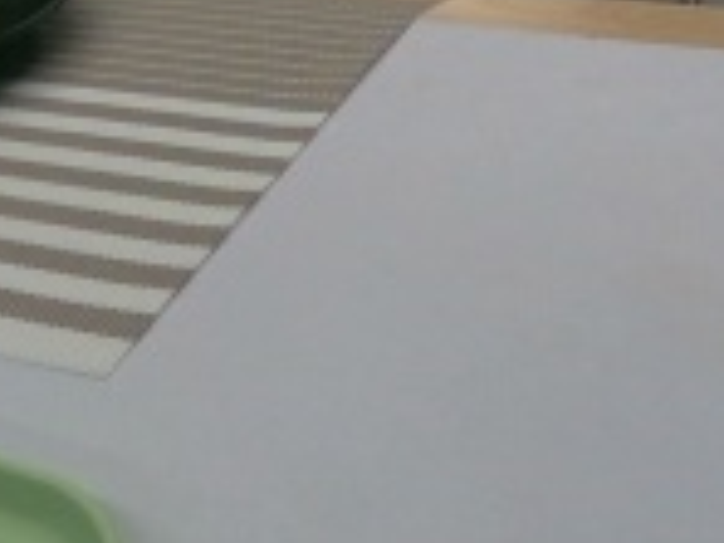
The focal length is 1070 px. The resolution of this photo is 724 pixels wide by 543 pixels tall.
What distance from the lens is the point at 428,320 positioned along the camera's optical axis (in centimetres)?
27.3

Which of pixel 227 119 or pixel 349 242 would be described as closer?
pixel 349 242

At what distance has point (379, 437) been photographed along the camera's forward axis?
9.34 inches

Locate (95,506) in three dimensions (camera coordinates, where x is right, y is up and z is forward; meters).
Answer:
(-0.052, -0.046, 0.203)

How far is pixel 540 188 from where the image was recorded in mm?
328

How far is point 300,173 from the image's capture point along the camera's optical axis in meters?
0.343

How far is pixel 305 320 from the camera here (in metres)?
0.276

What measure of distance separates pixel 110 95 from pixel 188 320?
0.499 feet

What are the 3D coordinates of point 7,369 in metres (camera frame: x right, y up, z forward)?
(-0.089, -0.025, 0.264)

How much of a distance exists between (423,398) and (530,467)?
3.2 cm

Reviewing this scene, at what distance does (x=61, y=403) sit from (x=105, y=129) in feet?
0.488

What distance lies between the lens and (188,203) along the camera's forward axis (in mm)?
329

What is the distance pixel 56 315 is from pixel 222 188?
0.248 feet

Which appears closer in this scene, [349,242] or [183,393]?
[183,393]

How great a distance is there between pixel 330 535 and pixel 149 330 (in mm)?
88

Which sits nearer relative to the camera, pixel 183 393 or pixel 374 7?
pixel 183 393

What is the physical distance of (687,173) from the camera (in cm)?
33.1

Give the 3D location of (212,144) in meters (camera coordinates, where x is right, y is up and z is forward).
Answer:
(-0.051, 0.042, 0.362)

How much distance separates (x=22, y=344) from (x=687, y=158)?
0.681 feet

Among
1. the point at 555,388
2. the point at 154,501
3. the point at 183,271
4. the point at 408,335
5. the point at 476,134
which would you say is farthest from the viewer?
the point at 476,134

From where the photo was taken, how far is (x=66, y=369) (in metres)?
0.263

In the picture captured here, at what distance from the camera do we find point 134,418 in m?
0.246

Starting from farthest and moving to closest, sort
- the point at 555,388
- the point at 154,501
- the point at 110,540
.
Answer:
the point at 555,388, the point at 154,501, the point at 110,540
